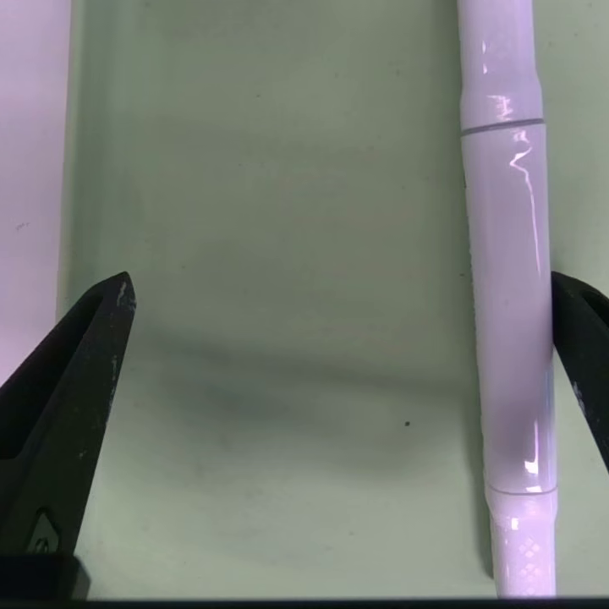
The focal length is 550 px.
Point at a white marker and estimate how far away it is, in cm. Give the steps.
Position in the image: (501, 85)
Edge pixels: (474, 299), (550, 296)
Span in the image = sqrt((550 - 474)^2 + (299 - 296)^2) = 76 px
Actual span: about 1.4 cm
Distance = focal length * actual span / span in the image = 550 * 1.4 / 76 = 10.1 cm
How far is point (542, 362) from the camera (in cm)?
11.0
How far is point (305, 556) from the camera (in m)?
0.136
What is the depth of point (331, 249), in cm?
11.4
